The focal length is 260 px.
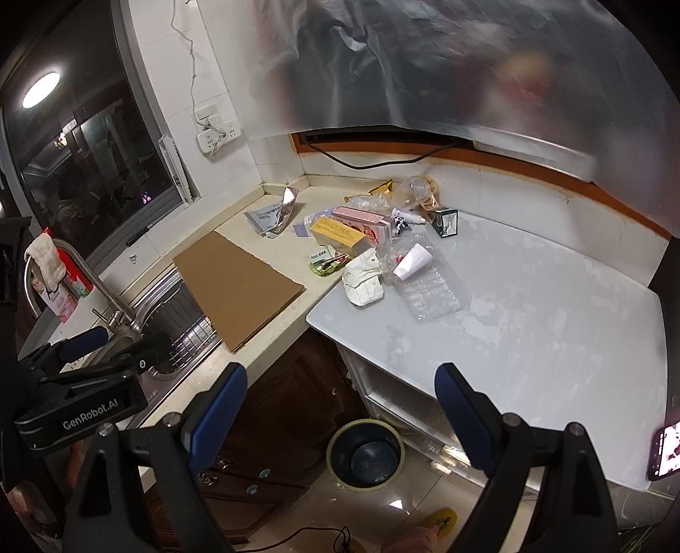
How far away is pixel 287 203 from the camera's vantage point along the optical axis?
1.996 ft

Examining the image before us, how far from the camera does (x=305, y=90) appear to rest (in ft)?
1.424

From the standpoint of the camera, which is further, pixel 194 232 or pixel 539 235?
pixel 194 232

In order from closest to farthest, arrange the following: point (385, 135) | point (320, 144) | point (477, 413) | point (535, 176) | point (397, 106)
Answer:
point (477, 413) → point (535, 176) → point (397, 106) → point (385, 135) → point (320, 144)

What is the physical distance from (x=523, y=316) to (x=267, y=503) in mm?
807

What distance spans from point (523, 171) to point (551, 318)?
25.4 centimetres

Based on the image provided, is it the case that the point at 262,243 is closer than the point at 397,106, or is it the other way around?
the point at 397,106

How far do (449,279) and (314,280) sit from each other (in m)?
0.219

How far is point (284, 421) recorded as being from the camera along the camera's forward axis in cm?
49.9

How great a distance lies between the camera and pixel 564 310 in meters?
0.280

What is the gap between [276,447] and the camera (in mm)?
512

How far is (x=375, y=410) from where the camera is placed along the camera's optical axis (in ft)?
2.140

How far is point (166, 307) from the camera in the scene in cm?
54.9

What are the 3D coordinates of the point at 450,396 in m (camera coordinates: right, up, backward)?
(0.045, -0.043, -0.096)

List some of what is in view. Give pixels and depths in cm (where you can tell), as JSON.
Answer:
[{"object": "phone", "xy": [665, 447]}, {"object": "yellow box", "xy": [340, 234], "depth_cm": 44.0}, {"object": "clear plastic tray", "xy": [429, 289]}, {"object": "foil pouch", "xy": [276, 213], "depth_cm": 64.8}, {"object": "pink box", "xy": [366, 223], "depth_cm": 44.6}, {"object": "white paper cup", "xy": [410, 264], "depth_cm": 36.4}]

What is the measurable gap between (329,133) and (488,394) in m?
0.682

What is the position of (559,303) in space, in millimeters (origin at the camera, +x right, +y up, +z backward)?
(325, -17, -290)

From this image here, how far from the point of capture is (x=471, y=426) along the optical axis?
0.076 meters
